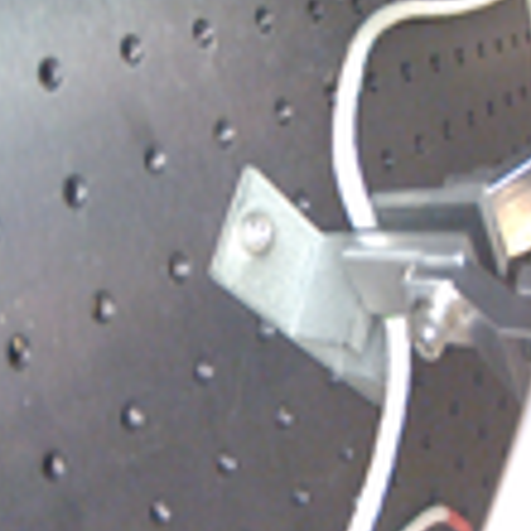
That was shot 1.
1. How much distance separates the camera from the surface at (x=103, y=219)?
13.4 cm
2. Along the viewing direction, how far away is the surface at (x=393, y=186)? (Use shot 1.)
20.5 cm
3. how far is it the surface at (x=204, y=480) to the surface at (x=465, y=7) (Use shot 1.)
20.3 cm
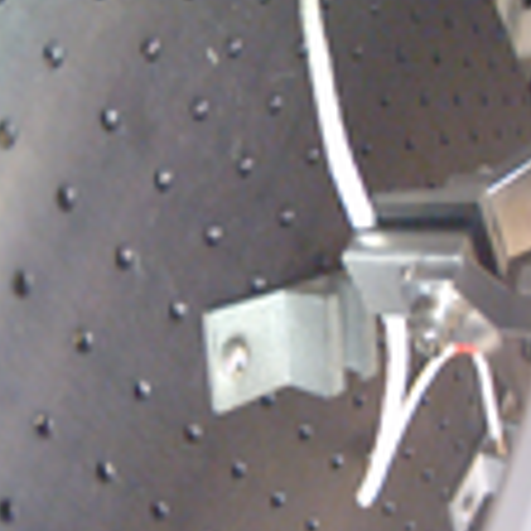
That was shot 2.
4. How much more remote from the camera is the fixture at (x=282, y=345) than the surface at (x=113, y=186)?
4.1 cm
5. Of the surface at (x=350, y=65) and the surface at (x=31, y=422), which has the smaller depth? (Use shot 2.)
the surface at (x=31, y=422)
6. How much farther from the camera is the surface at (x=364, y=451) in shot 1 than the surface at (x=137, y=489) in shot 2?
2.6 cm
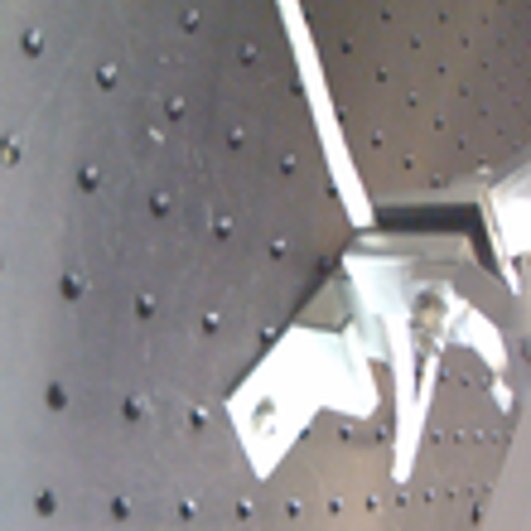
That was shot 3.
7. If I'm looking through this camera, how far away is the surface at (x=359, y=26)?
21.9 cm
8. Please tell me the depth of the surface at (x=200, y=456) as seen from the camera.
16.9 cm
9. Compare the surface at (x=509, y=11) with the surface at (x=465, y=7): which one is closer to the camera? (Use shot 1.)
the surface at (x=465, y=7)
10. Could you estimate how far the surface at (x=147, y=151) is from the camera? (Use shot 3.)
15.7 cm
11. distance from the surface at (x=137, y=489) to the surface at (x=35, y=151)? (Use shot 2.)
9.2 cm
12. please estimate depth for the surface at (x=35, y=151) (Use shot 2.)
14.7 cm
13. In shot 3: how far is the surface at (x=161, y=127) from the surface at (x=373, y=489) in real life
15.3 cm
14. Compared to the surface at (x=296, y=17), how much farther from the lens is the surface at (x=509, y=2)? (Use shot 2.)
47.5 cm
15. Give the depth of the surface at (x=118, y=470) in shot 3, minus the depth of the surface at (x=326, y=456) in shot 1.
-3.3 cm
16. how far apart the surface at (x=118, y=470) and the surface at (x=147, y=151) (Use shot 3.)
7.5 cm
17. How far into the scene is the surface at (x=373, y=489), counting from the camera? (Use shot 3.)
22.5 cm
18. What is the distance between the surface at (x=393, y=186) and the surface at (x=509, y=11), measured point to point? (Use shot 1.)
14.5 cm
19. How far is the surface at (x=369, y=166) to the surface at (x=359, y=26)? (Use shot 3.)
4.8 cm
